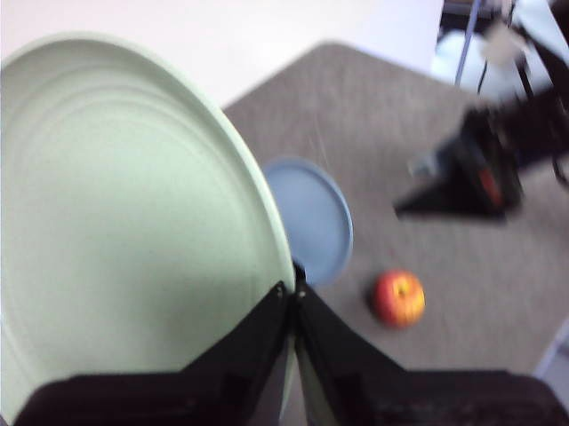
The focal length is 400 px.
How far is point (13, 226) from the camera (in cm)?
19.0
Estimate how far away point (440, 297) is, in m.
0.62
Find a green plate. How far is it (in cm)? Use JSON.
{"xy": [145, 240], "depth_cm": 17.0}
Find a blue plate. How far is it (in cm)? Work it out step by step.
Position in the image: (311, 201)
Edge pixels: (295, 158), (335, 276)
Size in pixels = √((335 − 295)² + (276 − 158)²) = 125 px
Real size ≈ 18.4 cm
Depth = focal length × real size / size in pixels = 400 × 18.4 / 125 = 58.9 cm
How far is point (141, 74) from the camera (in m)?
0.15
